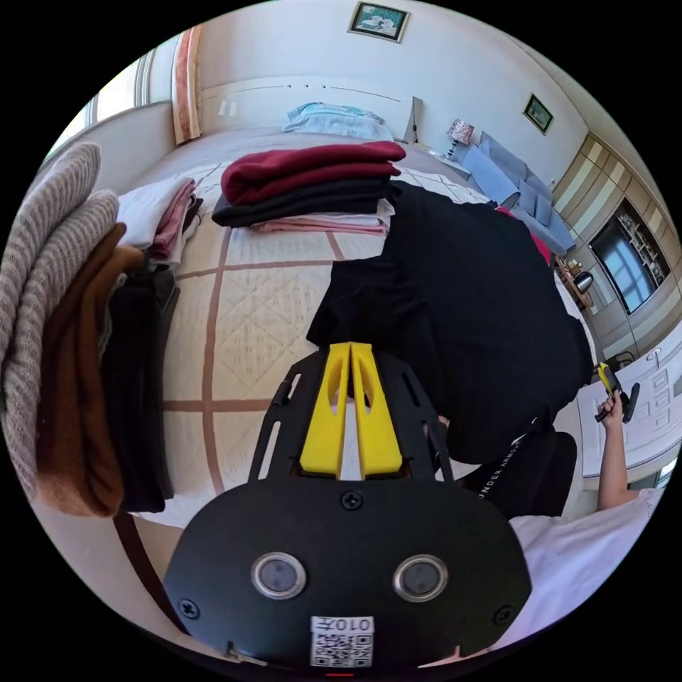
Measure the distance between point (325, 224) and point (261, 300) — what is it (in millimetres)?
193

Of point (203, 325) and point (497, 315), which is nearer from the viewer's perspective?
point (203, 325)

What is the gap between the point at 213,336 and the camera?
213mm

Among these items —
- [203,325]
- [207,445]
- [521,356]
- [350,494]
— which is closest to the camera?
[350,494]

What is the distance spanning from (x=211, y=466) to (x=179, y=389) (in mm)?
94

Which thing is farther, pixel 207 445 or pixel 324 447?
pixel 207 445

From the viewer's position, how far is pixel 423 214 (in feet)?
1.33

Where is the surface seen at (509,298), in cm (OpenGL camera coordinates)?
(35.7, 10.8, -33.2)

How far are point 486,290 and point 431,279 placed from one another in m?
0.14

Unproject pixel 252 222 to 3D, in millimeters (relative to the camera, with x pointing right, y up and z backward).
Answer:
(-148, 206, -269)

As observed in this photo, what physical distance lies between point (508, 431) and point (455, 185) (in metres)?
1.07

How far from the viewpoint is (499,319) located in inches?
11.74

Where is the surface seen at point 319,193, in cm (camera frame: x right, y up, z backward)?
(-3.7, 24.2, -25.6)

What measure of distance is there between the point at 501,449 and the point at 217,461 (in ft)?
1.32

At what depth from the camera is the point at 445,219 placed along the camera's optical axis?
17.06 inches

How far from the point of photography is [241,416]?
185mm

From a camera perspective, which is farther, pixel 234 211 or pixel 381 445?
pixel 234 211

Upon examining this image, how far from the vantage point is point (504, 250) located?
0.42m

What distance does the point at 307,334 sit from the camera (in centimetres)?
22.7

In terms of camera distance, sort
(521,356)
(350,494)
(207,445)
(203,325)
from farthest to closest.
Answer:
1. (521,356)
2. (203,325)
3. (207,445)
4. (350,494)

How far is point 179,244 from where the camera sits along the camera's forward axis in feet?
0.75

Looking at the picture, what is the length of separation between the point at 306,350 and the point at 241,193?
25.8cm

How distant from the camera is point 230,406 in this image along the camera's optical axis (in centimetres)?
18.6
